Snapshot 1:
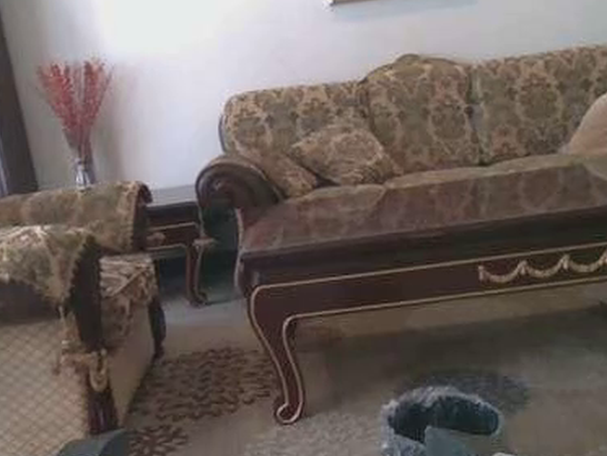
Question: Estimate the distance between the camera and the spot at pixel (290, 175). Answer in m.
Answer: About 2.95 m

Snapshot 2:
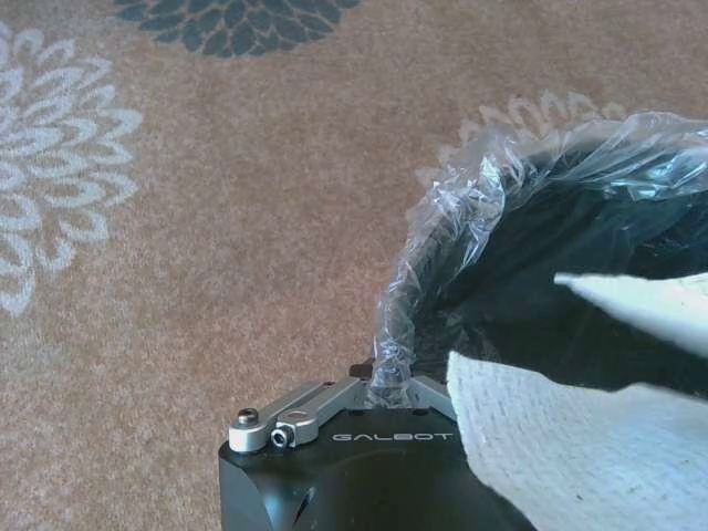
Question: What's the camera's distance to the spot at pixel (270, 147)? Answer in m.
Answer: About 0.51 m

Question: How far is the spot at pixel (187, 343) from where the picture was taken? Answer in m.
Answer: About 0.41 m

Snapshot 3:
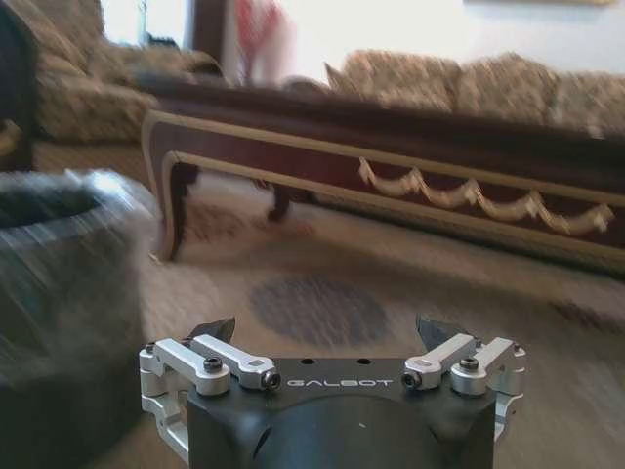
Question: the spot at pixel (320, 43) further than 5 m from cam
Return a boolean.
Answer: False

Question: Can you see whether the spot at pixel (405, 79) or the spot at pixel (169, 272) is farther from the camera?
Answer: The spot at pixel (405, 79)

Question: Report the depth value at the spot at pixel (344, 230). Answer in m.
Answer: About 1.75 m

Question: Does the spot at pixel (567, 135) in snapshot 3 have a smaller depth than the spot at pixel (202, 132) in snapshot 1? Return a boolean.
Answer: True

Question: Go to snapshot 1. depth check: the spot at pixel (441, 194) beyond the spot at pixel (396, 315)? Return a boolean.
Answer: False

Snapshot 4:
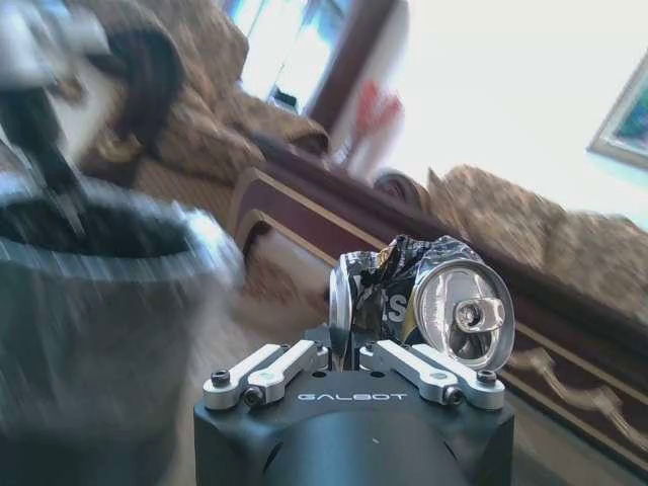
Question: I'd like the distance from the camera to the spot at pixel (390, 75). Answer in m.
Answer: About 3.18 m

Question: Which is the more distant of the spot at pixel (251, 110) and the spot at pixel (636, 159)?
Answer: The spot at pixel (636, 159)

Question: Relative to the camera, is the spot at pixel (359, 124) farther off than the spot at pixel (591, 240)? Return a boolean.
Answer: True

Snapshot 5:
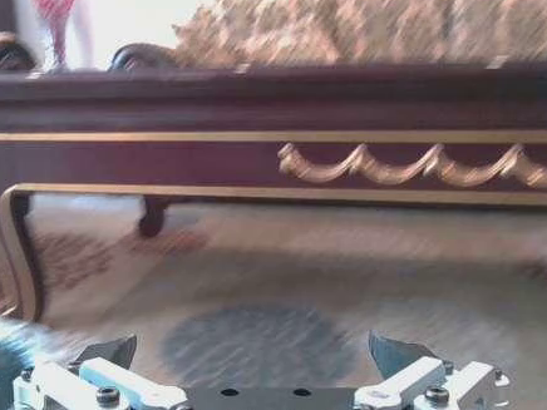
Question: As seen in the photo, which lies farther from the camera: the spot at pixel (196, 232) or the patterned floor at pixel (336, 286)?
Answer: The spot at pixel (196, 232)

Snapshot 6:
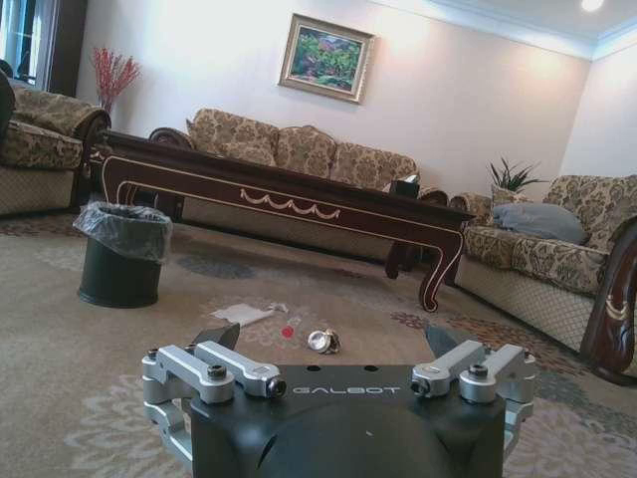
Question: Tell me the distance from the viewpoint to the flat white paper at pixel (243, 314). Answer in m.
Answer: About 1.27 m

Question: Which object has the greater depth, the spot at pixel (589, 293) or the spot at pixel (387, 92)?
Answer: The spot at pixel (387, 92)

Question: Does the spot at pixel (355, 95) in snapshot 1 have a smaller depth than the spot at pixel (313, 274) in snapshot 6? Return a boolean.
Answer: False

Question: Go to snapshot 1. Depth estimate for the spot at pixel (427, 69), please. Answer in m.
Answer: About 3.44 m

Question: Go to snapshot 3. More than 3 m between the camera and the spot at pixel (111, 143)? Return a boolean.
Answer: False

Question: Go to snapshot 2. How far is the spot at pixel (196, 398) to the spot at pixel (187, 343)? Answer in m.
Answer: About 0.05 m

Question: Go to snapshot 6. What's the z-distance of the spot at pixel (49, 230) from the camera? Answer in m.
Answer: About 1.82 m

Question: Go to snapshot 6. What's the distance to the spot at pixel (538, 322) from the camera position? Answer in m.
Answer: About 1.82 m

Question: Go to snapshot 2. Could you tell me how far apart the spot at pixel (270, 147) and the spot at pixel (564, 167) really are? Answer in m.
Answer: About 0.39 m

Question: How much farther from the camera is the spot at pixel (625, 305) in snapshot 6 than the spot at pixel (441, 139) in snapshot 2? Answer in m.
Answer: 0.85 m

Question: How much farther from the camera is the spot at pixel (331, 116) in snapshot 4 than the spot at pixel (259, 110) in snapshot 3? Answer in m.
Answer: 2.42 m

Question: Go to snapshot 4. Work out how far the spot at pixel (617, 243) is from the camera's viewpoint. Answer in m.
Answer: About 2.11 m

